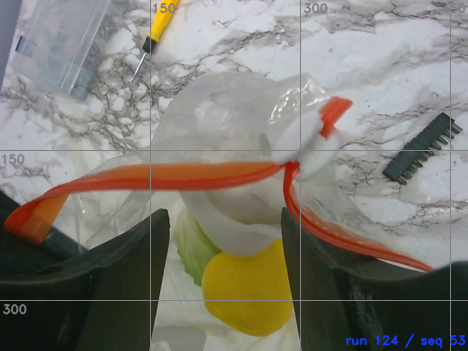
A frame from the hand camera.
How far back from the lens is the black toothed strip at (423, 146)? 270 mm.
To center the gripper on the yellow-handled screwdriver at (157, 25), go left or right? I'm going with left.
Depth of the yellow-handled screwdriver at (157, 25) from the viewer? 391 mm or so.
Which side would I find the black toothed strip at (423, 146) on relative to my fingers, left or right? Right!
